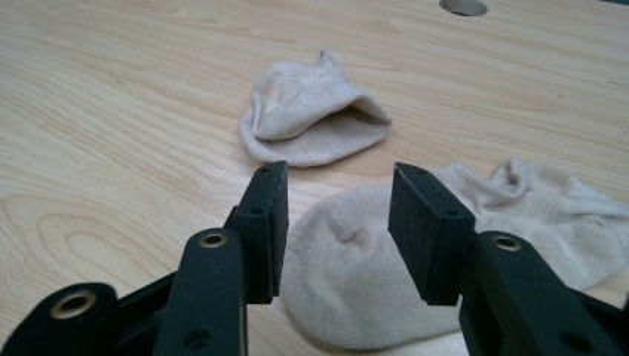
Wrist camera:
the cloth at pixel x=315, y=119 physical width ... 7.3 cm
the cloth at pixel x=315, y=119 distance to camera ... 18.5 cm
